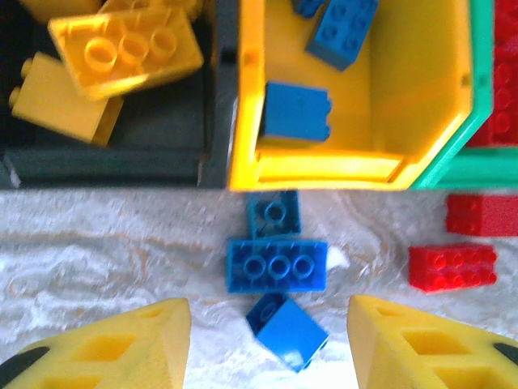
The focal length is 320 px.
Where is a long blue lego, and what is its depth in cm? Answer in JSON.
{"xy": [261, 267], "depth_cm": 19.9}
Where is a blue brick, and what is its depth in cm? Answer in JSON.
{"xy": [338, 36], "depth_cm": 20.8}
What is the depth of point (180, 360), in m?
0.085
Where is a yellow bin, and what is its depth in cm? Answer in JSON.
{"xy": [403, 97], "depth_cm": 20.1}
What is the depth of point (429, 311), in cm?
25.5
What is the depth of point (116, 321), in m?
0.074
